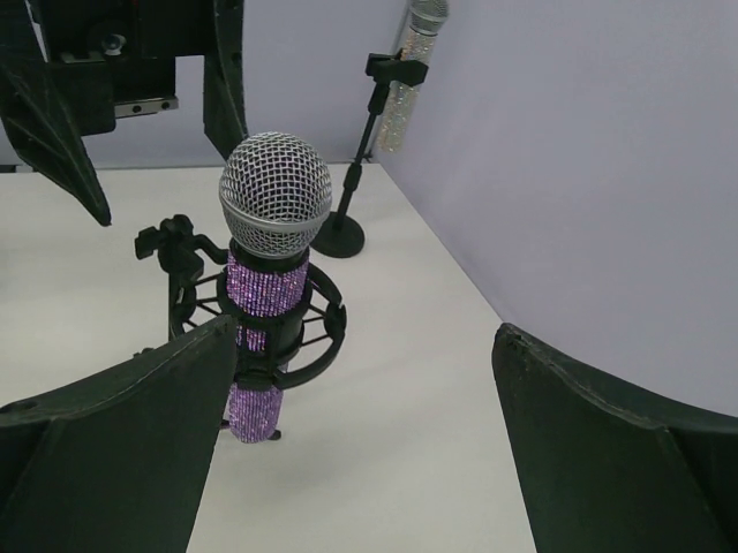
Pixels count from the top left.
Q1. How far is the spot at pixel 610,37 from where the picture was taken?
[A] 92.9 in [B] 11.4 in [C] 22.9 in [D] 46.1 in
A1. C

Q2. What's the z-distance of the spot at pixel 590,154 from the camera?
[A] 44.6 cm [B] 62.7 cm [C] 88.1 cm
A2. B

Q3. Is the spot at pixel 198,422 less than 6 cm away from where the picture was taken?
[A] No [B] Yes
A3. A

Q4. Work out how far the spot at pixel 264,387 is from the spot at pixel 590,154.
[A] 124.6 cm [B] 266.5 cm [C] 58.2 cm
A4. C

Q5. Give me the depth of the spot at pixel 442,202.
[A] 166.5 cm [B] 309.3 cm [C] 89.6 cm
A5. C

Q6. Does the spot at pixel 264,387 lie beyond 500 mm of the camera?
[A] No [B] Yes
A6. A

